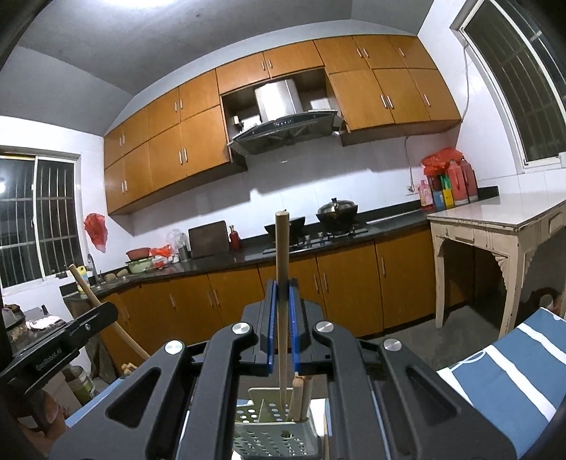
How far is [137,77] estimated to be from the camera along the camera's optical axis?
1.459 metres

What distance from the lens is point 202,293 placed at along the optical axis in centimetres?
148.9

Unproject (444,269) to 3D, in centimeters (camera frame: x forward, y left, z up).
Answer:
(117.8, -110.9, -26.9)

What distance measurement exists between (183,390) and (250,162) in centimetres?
202.2

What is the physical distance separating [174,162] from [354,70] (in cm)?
170.8

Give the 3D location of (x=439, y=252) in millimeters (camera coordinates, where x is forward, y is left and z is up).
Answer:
(1098, -975, -143)

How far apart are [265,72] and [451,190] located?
184.0 centimetres

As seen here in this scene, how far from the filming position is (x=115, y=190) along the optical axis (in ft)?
5.999

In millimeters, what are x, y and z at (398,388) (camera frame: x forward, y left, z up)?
(45, -34, -47)

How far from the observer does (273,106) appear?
1551 millimetres

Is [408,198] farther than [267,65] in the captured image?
Yes

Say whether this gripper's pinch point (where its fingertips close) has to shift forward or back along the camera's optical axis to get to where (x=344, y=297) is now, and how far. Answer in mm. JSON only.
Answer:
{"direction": "forward", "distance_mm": 1202}

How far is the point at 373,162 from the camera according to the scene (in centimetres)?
175.8

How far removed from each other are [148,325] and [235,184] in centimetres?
155.8

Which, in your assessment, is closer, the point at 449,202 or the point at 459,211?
the point at 459,211

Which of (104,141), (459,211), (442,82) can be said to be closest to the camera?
(459,211)

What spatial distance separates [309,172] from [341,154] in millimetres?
338

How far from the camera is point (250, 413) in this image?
24.1cm

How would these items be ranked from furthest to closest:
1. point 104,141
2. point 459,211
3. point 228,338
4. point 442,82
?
1. point 104,141
2. point 442,82
3. point 459,211
4. point 228,338

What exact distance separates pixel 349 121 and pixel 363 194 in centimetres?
65.8

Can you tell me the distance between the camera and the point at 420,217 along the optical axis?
1.325 m

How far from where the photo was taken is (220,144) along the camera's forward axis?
158.3cm

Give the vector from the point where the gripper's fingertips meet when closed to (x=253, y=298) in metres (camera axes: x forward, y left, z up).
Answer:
(1.299, 0.203, -0.433)

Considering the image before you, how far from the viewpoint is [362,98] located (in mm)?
1375

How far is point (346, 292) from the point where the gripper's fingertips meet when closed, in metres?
1.316

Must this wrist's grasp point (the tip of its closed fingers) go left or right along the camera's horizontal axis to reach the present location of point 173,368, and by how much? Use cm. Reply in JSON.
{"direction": "left", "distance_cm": 3.6}
